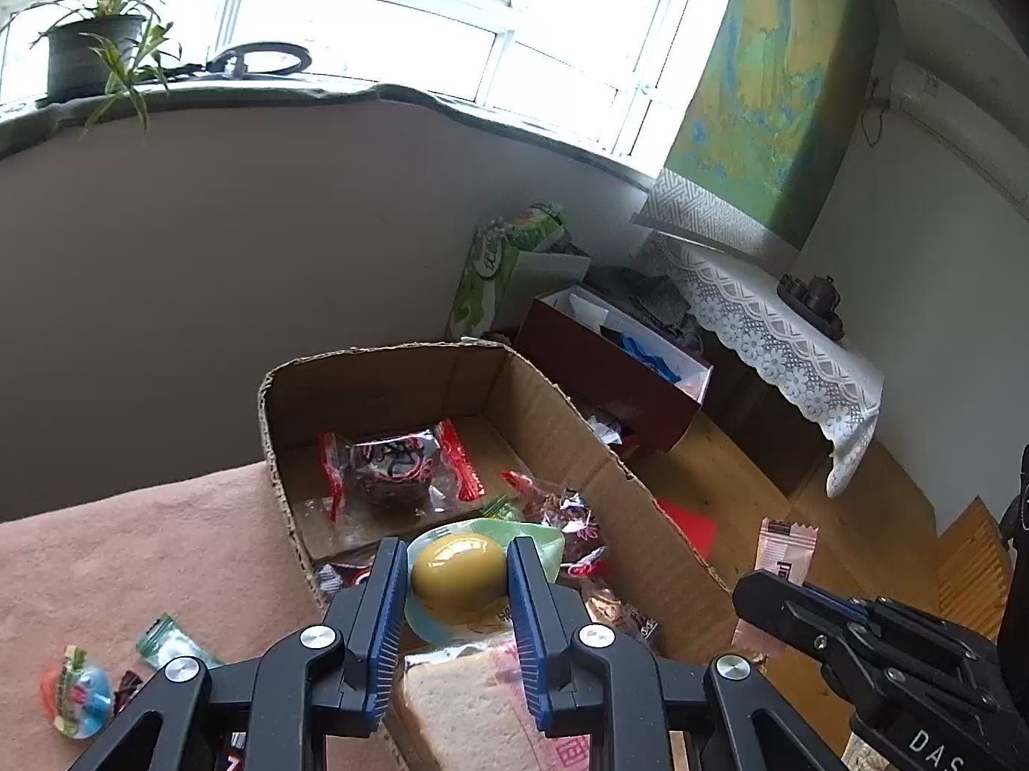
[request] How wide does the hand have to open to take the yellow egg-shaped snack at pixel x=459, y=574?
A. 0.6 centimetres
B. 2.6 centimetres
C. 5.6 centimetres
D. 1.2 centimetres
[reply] B. 2.6 centimetres
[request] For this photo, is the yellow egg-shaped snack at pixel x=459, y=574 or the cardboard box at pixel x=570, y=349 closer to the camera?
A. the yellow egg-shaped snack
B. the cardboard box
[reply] A. the yellow egg-shaped snack
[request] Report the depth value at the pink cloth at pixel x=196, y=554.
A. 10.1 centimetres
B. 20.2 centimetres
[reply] B. 20.2 centimetres
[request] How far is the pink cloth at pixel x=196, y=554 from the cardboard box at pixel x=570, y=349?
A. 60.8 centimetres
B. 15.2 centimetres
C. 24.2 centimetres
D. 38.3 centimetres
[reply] A. 60.8 centimetres
